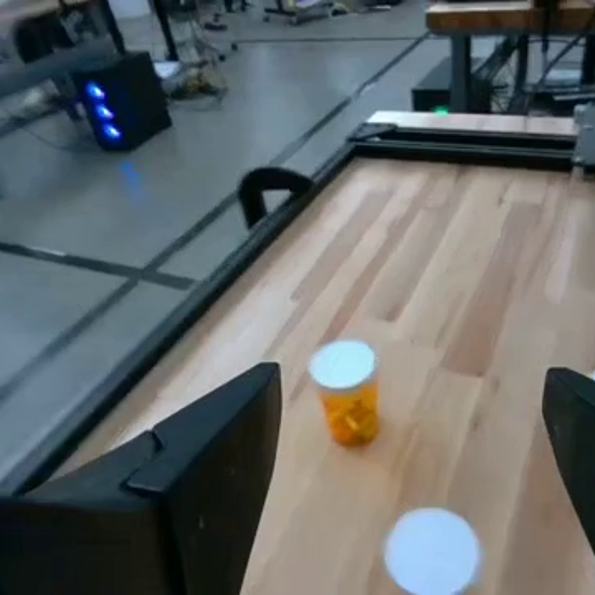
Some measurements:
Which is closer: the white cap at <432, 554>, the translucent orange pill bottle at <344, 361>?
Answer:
the white cap
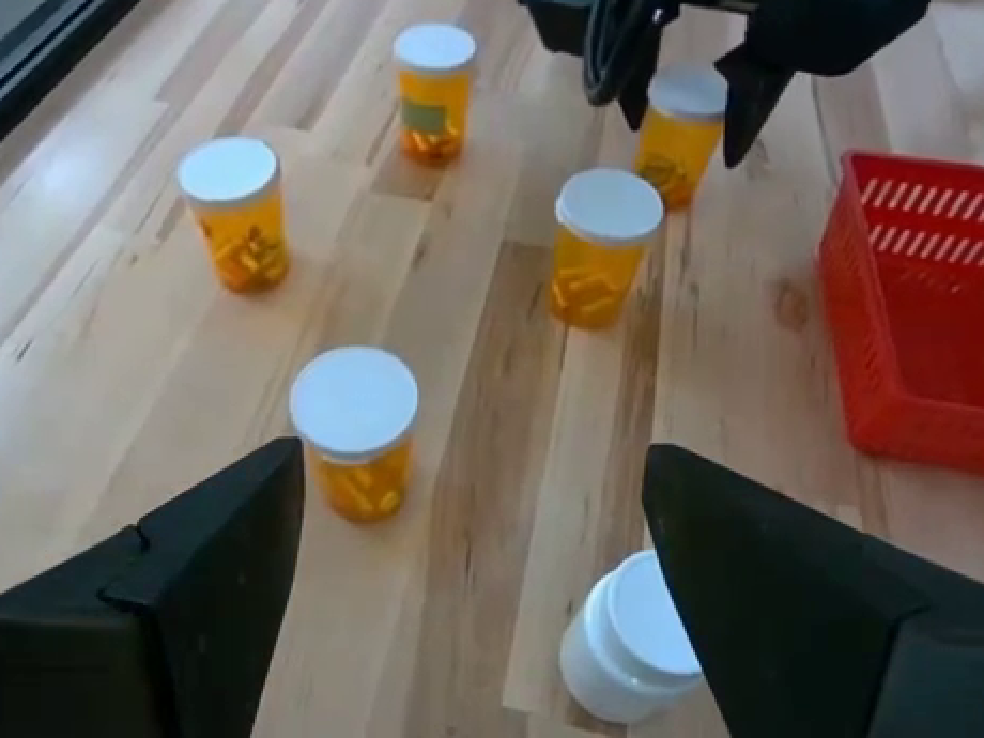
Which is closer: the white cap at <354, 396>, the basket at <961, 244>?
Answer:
the white cap
